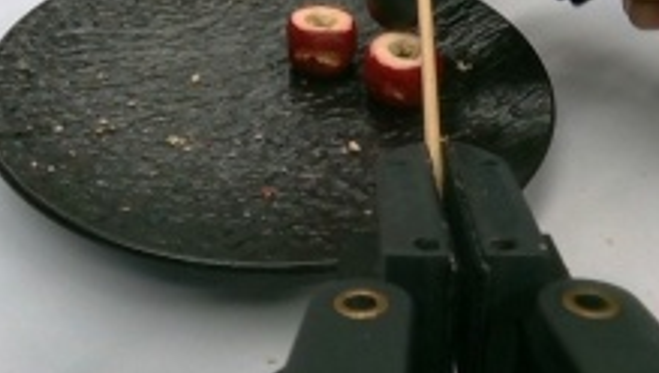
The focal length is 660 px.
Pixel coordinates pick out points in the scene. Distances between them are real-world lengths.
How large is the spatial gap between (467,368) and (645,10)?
0.218 meters

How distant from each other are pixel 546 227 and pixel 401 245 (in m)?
0.160

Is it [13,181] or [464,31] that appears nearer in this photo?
[13,181]

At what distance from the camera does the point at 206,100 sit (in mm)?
249

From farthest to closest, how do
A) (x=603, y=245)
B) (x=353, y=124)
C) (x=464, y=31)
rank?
(x=464, y=31), (x=353, y=124), (x=603, y=245)

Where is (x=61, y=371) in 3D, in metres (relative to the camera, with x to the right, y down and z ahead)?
(-0.070, 0.048, 0.177)

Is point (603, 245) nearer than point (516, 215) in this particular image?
No

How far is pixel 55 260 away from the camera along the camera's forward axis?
0.203 meters

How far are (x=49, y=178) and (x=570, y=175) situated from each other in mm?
181

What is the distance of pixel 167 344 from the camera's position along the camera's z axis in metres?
0.183

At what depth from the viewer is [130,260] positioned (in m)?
0.204

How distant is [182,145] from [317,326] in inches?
6.69

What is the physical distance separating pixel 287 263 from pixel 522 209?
10.2 cm

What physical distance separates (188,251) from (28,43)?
124 millimetres

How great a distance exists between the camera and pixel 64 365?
0.178 metres

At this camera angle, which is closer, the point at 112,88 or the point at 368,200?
the point at 368,200

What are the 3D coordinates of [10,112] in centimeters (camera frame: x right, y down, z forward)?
(-10.4, -2.4, 21.9)

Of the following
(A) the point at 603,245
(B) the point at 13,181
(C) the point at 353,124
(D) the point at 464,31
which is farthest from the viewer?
(D) the point at 464,31

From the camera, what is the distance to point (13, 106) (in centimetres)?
22.2

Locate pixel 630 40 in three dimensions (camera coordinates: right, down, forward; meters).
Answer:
(0.154, -0.075, 0.322)

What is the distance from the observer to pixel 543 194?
23.7 centimetres

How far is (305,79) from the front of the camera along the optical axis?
26.4 cm

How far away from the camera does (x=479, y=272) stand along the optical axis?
76 millimetres
